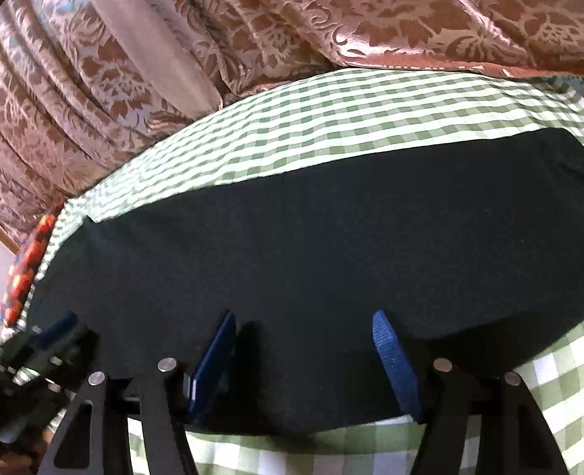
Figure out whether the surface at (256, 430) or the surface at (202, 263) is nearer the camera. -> surface at (256, 430)
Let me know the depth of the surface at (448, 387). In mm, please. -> 57
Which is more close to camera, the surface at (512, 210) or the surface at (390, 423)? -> surface at (390, 423)
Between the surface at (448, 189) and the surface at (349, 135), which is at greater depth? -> surface at (349, 135)
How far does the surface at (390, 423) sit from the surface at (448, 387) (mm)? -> 49
